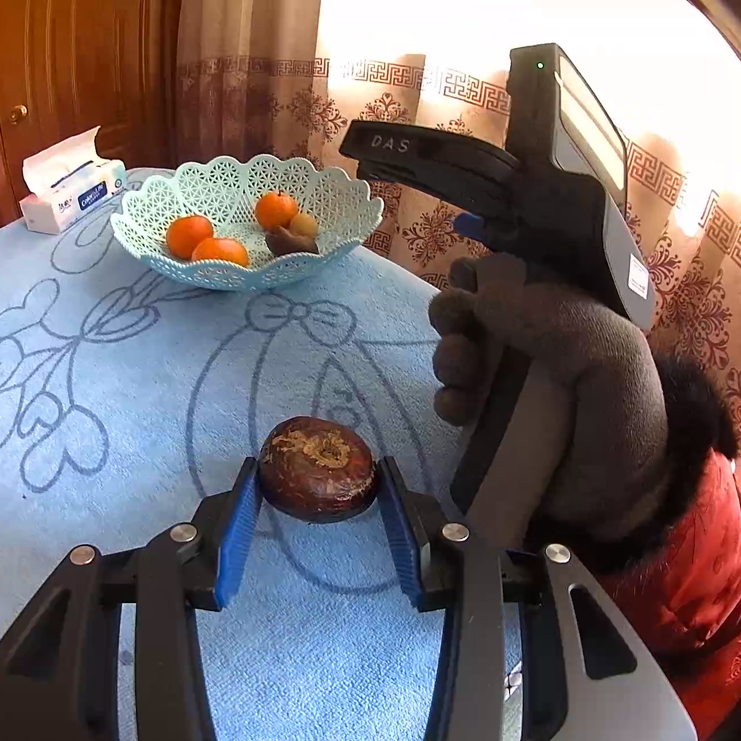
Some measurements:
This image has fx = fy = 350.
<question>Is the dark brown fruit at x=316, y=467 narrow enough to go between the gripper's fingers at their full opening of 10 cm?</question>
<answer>Yes</answer>
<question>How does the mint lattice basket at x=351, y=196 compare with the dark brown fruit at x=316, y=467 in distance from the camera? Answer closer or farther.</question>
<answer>farther</answer>
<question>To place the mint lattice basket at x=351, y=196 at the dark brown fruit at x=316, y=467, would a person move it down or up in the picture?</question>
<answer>down</answer>
